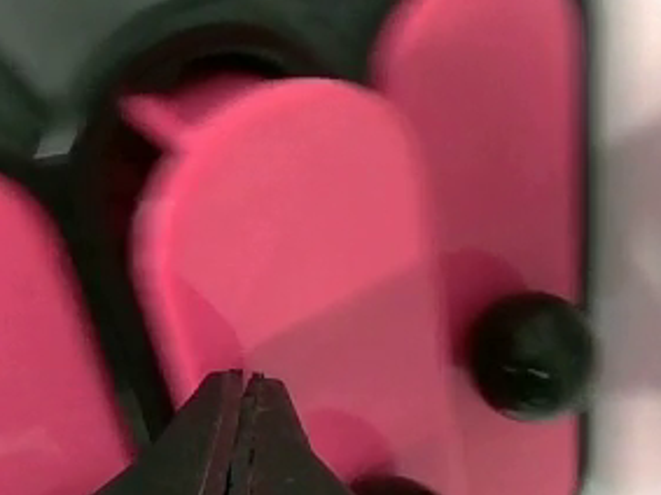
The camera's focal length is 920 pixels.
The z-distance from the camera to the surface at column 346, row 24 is 7 inches.
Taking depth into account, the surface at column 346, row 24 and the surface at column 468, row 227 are 2 inches apart.
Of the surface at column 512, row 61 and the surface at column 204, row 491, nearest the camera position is the surface at column 204, row 491.
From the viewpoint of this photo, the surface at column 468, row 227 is 8 inches away.
